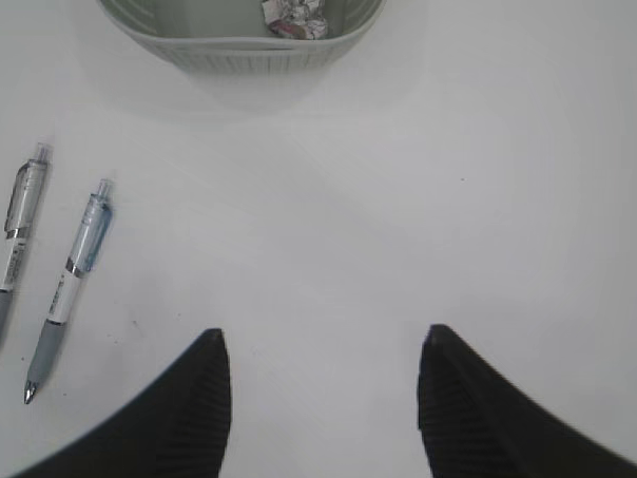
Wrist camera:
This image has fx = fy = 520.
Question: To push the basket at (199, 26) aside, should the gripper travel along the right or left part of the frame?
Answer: left

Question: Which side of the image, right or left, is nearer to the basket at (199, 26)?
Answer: left

